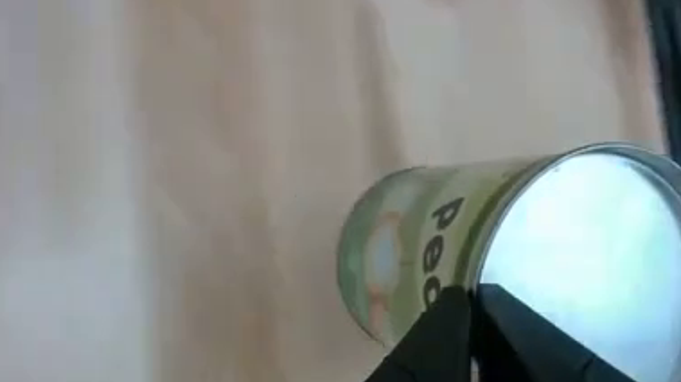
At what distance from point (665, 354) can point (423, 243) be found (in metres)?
0.060

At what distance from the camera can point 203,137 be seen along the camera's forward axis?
231mm

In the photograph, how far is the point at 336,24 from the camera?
243 mm

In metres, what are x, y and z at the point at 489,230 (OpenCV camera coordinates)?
(0.029, 0.008, 0.109)

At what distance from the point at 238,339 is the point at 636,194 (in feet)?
0.501

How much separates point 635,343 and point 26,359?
0.197 meters

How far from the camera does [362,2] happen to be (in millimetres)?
245

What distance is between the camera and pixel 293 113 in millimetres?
235

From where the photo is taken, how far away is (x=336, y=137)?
236 millimetres

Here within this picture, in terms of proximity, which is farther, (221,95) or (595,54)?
(595,54)

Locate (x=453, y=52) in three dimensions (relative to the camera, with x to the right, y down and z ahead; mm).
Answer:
(49, -59, 247)

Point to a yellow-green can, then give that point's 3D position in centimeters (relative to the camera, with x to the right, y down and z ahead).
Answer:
[415,255], at (1.7, 1.5, 13.2)

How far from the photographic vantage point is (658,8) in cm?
26.1

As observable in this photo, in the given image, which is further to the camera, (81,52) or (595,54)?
(595,54)

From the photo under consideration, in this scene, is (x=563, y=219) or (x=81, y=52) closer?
(x=563, y=219)

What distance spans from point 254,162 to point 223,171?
12mm

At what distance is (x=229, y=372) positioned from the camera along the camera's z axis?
0.716ft

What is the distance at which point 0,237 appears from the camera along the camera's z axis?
0.715 ft
